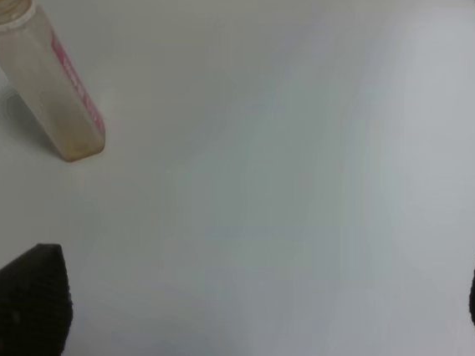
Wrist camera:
1. Relative to the gripper's current aim, how far over and up or down is the bottle located at <28, 51>, in mm? Roughly is fine.
148 to the left, then 9 up
2. how far forward must the claw go to be level with the bottle located at <28, 51>
Report lengths in mm. Roughly is fine. Digits only.
247
